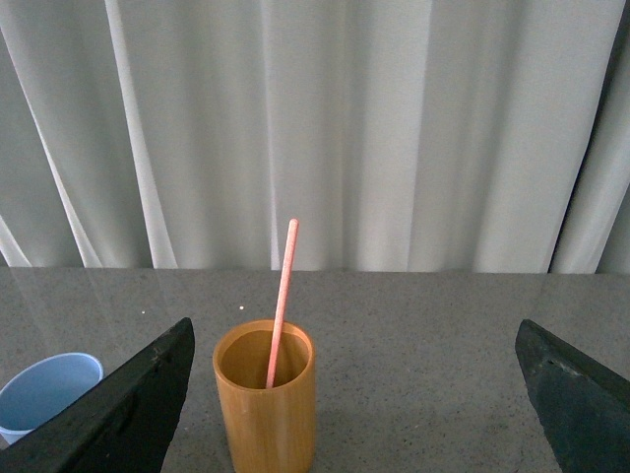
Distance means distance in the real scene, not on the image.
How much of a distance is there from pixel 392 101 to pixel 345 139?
9.0 cm

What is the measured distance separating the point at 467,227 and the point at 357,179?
0.196 m

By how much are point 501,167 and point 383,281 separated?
24.1cm

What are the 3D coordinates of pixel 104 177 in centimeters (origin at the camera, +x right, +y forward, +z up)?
(-32.1, 59.3, 9.7)

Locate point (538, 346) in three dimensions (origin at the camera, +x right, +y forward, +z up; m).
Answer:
(0.052, 0.090, -0.024)

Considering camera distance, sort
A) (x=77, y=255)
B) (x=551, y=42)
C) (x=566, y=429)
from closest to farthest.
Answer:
(x=566, y=429) → (x=551, y=42) → (x=77, y=255)

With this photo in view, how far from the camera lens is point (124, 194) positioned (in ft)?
2.045

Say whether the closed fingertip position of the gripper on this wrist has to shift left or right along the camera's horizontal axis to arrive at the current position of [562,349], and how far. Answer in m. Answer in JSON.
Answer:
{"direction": "right", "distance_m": 0.046}

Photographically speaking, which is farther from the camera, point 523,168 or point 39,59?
point 523,168

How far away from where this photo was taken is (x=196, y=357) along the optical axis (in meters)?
0.484

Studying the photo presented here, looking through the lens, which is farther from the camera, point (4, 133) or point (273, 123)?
point (4, 133)

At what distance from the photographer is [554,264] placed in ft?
2.114

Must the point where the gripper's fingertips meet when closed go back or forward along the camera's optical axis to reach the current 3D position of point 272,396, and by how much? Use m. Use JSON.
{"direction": "forward", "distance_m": 0.181}

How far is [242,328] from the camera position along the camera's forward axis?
334 mm

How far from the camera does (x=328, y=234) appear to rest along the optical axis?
0.629 metres

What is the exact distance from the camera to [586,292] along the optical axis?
58.9cm

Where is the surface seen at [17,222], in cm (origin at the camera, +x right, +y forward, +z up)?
(-48.5, 63.1, 3.2)

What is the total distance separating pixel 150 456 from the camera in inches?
3.11

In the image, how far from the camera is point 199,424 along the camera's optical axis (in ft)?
1.315

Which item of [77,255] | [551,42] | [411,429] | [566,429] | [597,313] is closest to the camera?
[566,429]

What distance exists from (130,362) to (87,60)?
0.578 m

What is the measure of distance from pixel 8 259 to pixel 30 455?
784 mm

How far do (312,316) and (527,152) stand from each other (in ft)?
1.234

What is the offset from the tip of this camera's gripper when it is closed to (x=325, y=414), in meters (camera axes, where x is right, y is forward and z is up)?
(0.002, 0.310, -0.159)

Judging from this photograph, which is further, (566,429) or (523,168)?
(523,168)

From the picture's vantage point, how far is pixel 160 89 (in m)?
0.502

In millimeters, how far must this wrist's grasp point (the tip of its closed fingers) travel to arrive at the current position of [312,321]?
448
